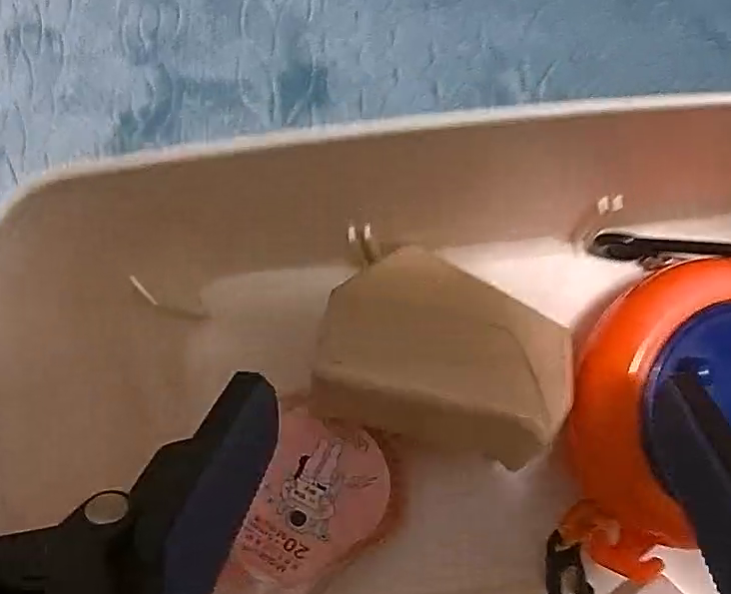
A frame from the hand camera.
Input: Say the depth of the surface at (471, 192).
A. 69.5 centimetres
B. 21.4 centimetres
C. 11.9 centimetres
D. 38.6 centimetres
Output: C
Input: How far does the surface at (230, 45) lie from the point of view of this shot?
A. 28.4 centimetres
B. 12.0 centimetres
C. 43.7 centimetres
D. 18.5 centimetres
Output: D
Input: which one is more distant the surface at (56, 0) or the surface at (470, 411)
A. the surface at (470, 411)
B. the surface at (56, 0)
Output: B
